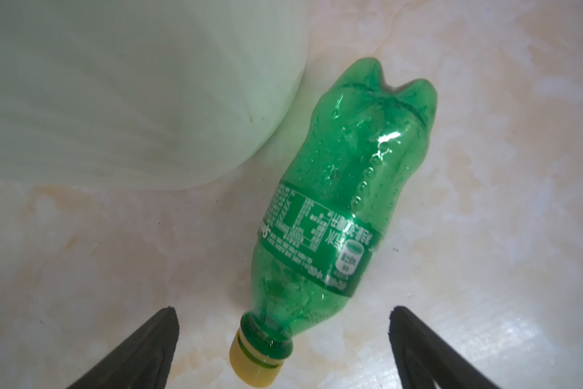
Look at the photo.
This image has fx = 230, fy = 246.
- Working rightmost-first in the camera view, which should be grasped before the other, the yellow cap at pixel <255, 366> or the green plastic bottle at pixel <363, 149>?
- the green plastic bottle
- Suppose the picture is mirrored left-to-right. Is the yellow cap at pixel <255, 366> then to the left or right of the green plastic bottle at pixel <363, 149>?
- right
